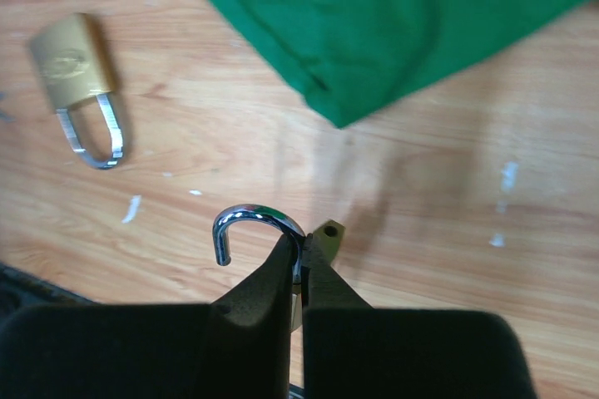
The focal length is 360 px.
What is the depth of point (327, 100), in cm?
17.9
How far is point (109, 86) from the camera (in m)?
0.239
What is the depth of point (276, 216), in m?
0.135
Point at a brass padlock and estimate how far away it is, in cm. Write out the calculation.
Location: (76, 71)
Edge pixels: (57, 22), (114, 165)
Apparent size = sqrt((114 - 57)**2 + (165 - 22)**2) = 154 px
Actual size ~ 10.1 cm
Depth = focal length * actual size / apparent size = 360 * 10.1 / 154 = 23.6 cm
